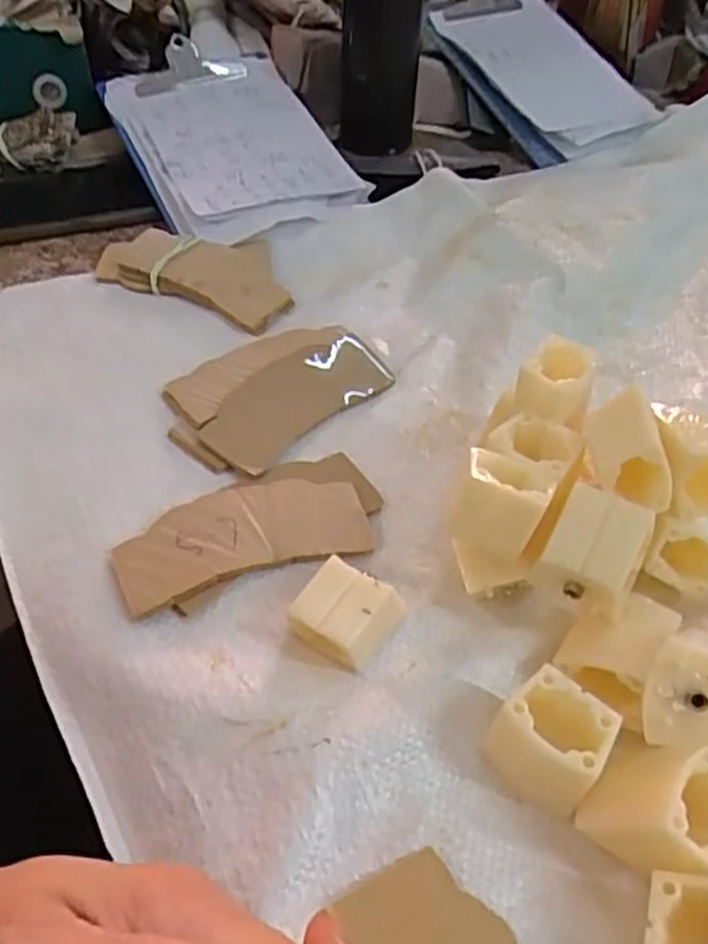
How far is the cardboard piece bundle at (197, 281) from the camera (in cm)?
46.9
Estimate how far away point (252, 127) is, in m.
0.537
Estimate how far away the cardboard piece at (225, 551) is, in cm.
32.9
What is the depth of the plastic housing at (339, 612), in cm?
29.3
